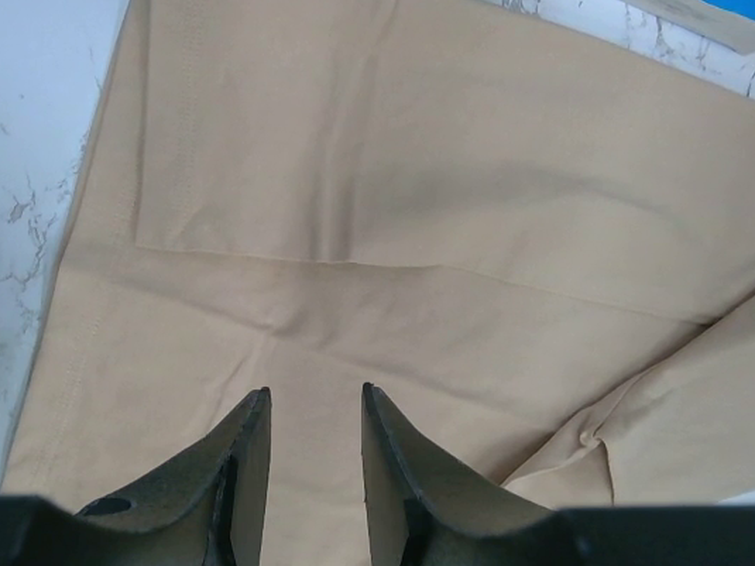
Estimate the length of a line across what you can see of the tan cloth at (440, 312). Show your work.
Actual size ~ 38.5 cm
Endpoints: (77, 218), (714, 384)
Size in the image = sqrt((714 - 77)**2 + (384 - 218)**2) = 658 px
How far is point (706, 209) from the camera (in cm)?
32.3
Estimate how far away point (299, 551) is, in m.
0.325
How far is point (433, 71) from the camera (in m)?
0.288
